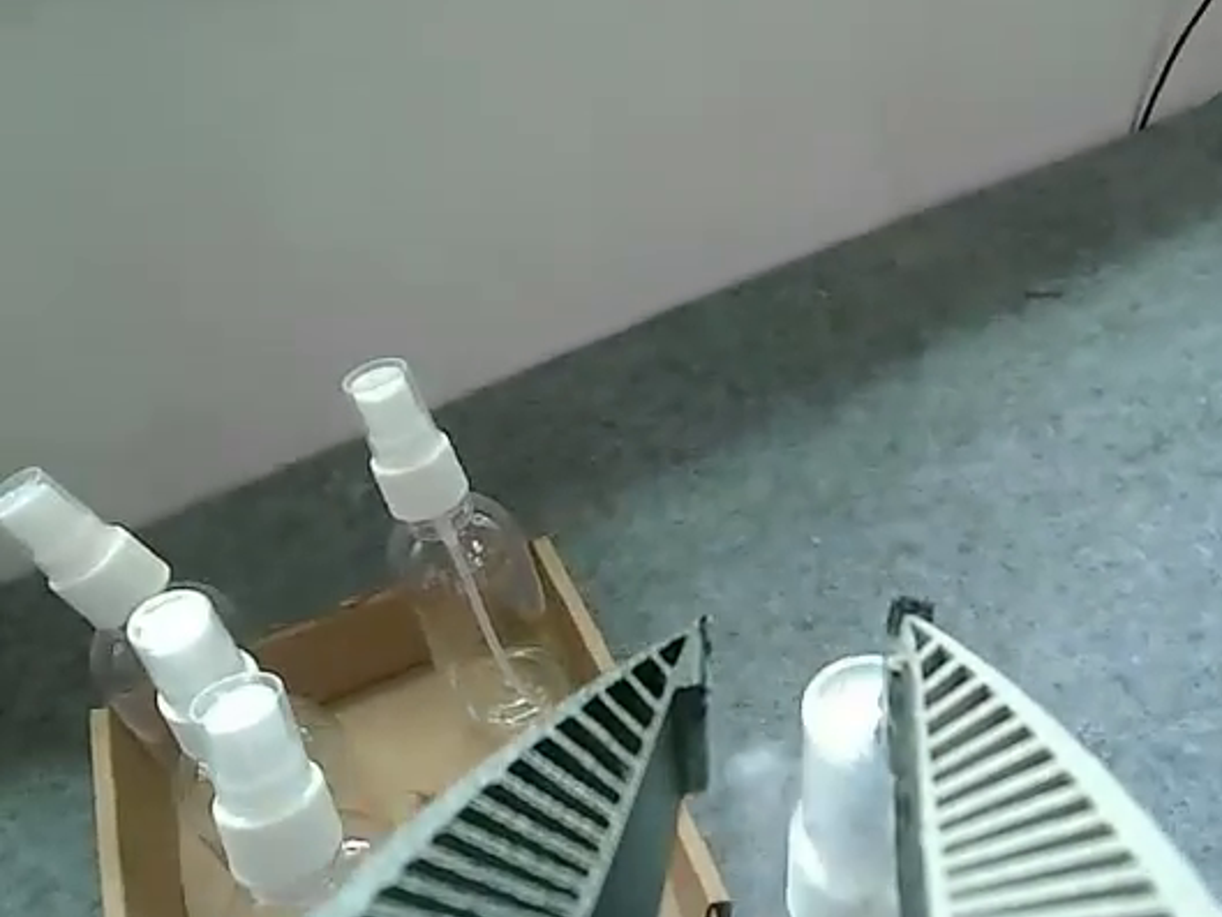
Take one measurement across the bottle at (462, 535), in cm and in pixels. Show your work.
Real size ≈ 3.7 cm
Edges: (392, 568), (509, 514)
Size in pixels = √((509 - 392)² + (568 - 514)²) = 129 px
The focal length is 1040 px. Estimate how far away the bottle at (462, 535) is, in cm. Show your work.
Distance = focal length · real size / size in pixels = 1040 · 3.7 / 129 = 29.8 cm
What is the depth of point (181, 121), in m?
0.359
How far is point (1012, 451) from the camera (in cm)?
44.8
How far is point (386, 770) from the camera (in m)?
0.355
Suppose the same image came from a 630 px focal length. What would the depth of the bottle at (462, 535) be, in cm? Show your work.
Distance = focal length · real size / size in pixels = 630 · 3.7 / 129 = 18.1 cm
